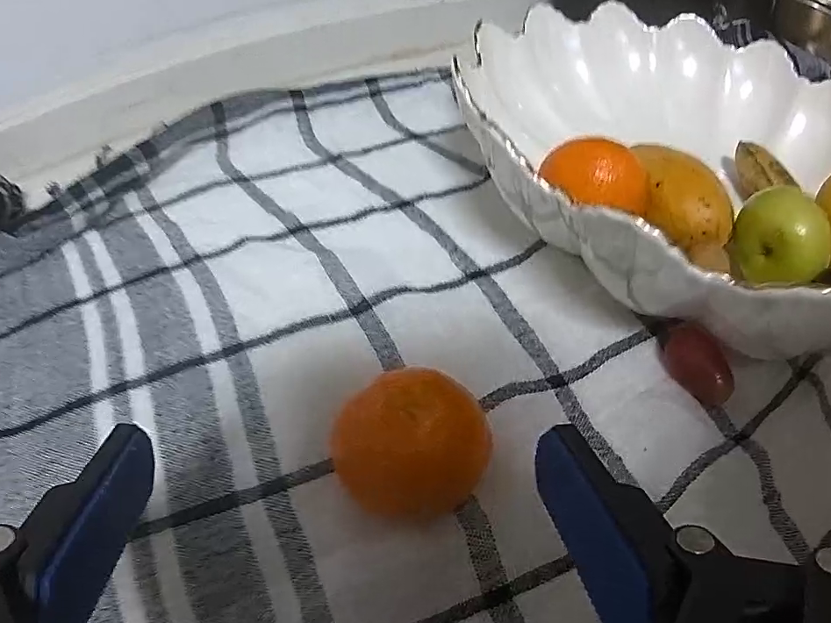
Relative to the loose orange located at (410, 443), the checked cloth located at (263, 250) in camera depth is farther.
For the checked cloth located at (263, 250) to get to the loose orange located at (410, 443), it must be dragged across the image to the right.
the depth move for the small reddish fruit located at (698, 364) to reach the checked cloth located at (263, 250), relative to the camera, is farther
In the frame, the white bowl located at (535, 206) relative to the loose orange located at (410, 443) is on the right.
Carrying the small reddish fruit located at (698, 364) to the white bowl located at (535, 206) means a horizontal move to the left in the frame.
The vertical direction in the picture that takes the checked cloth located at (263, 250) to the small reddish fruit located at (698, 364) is down.
